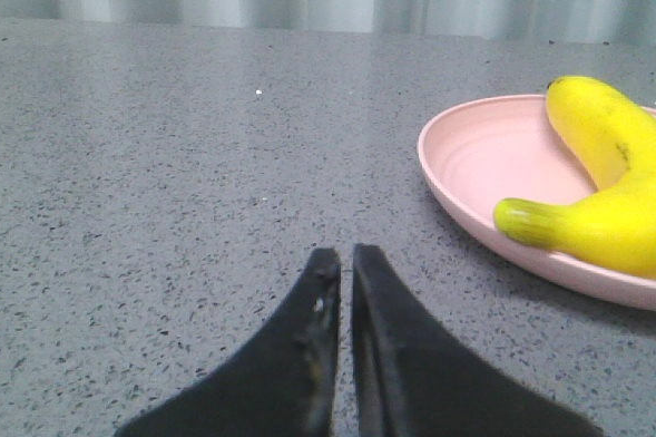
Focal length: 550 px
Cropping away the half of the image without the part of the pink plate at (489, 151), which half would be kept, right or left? Right.
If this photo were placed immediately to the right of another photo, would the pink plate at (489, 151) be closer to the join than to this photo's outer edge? No.
